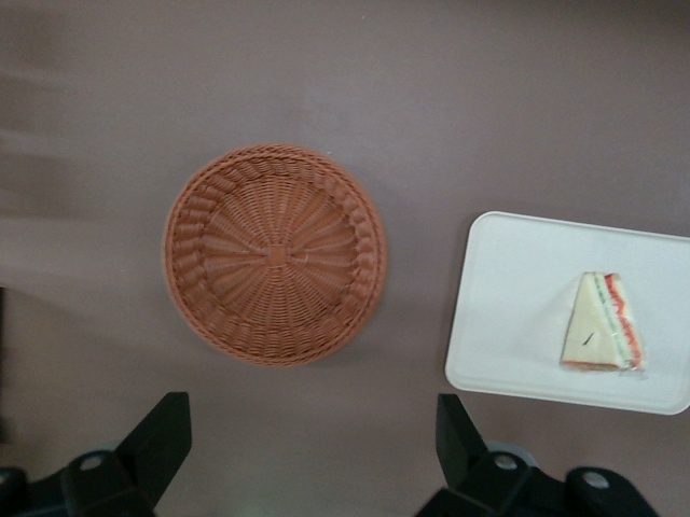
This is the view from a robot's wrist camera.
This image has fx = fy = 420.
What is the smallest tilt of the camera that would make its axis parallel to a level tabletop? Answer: Approx. 82°.
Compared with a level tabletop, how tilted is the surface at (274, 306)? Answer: Approx. 1°.
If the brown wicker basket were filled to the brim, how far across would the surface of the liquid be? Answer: Approx. 275 millimetres.
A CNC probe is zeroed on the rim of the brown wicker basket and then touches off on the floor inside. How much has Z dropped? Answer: Approx. 43 millimetres.
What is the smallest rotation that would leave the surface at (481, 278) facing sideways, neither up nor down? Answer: Approx. 89°.
